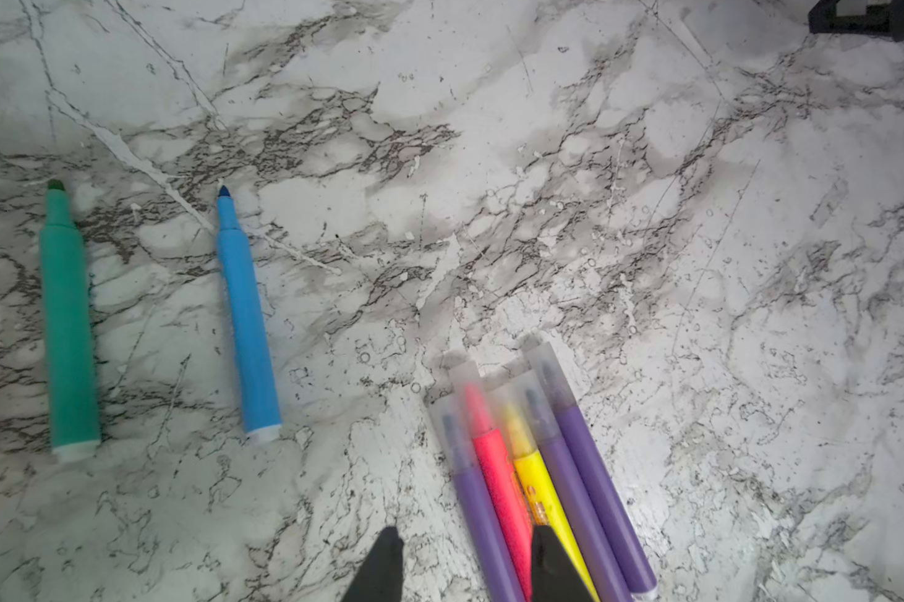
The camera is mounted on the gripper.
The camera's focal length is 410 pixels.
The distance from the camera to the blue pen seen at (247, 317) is 7.7 in.
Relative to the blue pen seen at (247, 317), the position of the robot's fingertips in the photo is lower.
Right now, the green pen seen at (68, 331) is 7.6 in from the gripper tips.
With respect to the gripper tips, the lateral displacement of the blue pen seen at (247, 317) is 4.0 in left.
